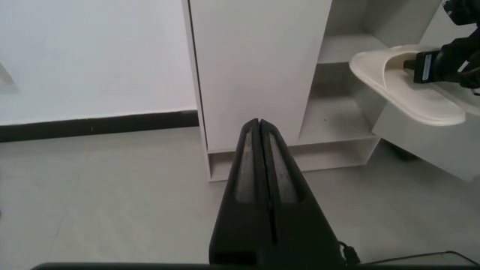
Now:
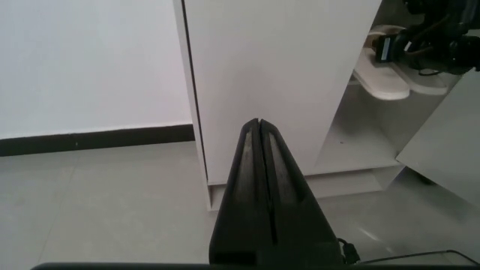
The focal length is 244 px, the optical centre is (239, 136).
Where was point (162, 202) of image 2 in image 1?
[169, 175]
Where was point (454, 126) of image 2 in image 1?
hidden
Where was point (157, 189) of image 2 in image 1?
[165, 165]
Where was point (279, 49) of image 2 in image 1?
[261, 29]
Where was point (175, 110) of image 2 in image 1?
[179, 97]
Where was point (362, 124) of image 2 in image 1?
[342, 105]
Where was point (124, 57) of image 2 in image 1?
[138, 49]
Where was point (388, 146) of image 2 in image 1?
[363, 118]
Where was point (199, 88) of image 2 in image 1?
[202, 60]
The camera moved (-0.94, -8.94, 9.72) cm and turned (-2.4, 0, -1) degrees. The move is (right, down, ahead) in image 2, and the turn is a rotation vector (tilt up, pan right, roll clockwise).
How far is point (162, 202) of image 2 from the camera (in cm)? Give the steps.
Match in image 1: (169, 175)
Lens distortion: small
With the camera's turn undone = (169, 175) rotated by (2.4, 0, 1) degrees = (169, 163)
Parallax in y = 163 - 202 = -39 px
Pixels from centre = 163 - 136 = 27 px
Depth = (focal length · move down - pixels from centre · move ahead) / parallax = (244 · (-8.94) - 27 · 9.72) / (-39) = (-2181.36 - 262.44) / (-39) = -2443.8 / (-39) = 62.7 cm
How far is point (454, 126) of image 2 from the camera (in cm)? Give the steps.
Match in image 1: hidden, so can't triangulate
Depth ≈ 44.5 cm
